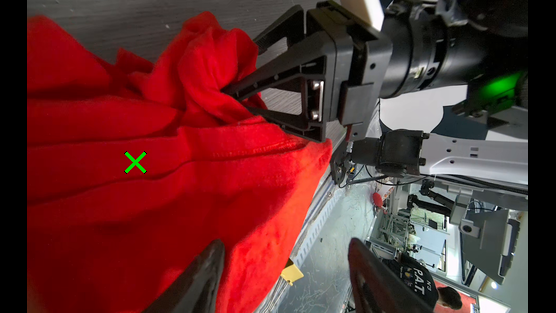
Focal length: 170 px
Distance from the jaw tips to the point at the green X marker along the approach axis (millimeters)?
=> about 31 millimetres
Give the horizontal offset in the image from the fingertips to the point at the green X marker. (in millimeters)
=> left by 88 millimetres
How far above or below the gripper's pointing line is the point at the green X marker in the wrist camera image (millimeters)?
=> up by 34 millimetres
